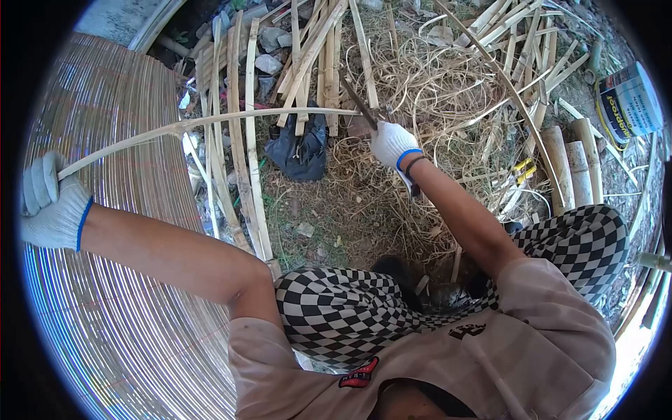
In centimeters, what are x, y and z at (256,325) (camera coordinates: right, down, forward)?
(-11.2, 14.0, 21.1)

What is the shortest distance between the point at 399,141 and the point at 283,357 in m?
0.412

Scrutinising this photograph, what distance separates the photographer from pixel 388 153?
41.2 centimetres

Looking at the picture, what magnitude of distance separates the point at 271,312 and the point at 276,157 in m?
0.484

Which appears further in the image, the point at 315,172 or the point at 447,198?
the point at 315,172

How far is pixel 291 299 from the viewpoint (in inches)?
10.52

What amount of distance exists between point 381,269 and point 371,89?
51.5 cm

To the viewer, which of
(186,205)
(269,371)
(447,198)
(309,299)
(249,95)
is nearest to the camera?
(269,371)

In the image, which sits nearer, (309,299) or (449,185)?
(309,299)

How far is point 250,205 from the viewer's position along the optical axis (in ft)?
2.133

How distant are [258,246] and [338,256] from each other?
0.277 metres

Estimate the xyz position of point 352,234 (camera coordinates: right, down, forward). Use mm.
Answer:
(5, 78, 624)

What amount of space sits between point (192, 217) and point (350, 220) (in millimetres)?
533

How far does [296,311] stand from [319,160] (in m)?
0.427

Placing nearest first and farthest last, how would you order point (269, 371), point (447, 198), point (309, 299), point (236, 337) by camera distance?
point (269, 371), point (236, 337), point (309, 299), point (447, 198)

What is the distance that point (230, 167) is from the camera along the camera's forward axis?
0.729m

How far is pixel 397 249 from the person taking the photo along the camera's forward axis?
60.2cm

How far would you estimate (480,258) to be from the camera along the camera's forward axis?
327 mm

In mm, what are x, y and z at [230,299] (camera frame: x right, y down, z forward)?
(-160, 122, 238)

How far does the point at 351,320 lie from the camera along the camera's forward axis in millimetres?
294

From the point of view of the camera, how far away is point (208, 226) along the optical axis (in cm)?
77.4

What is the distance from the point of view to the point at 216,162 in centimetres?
66.7
